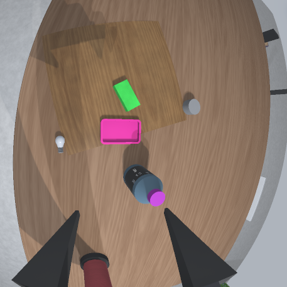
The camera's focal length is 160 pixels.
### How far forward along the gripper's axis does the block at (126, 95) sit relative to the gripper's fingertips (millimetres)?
257 millimetres more.

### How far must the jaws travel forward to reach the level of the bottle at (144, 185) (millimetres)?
About 143 millimetres along the axis.

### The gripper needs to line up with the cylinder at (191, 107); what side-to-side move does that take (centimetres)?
It's 18.1 centimetres to the right.

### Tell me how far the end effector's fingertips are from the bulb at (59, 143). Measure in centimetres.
Looks like 23.7 centimetres.

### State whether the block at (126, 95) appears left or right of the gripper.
Pretty sure it's right.

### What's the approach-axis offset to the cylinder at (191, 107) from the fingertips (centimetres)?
Something like 28.0 centimetres.

